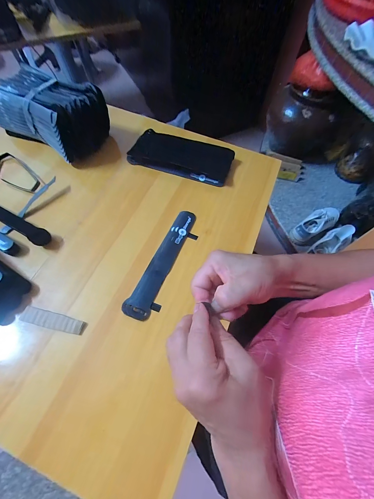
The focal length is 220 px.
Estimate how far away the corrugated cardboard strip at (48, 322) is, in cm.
30.9
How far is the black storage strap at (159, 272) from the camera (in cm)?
35.5
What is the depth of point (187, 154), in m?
0.451
